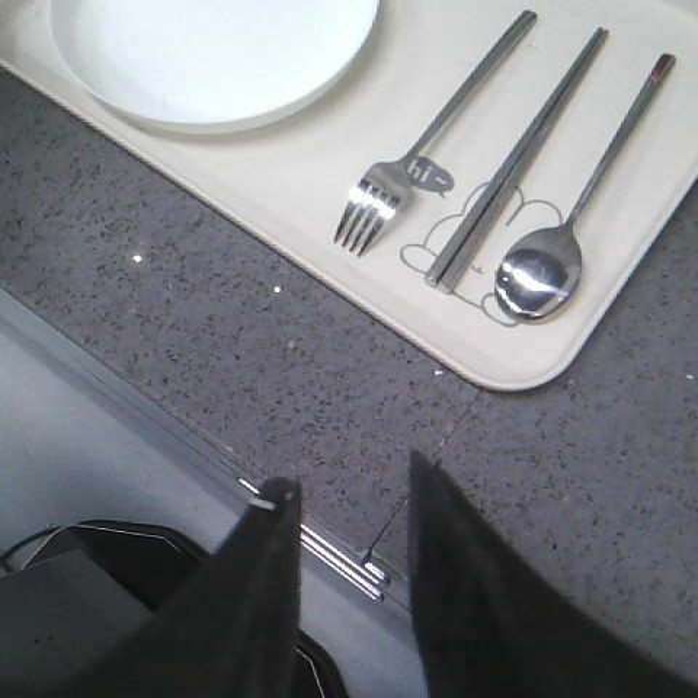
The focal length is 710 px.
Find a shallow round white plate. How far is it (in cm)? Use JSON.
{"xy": [179, 64], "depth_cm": 40.4}
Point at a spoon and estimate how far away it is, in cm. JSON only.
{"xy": [538, 275], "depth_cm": 34.6}
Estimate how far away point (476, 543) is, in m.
0.09
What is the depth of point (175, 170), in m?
0.38
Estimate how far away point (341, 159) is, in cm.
37.9
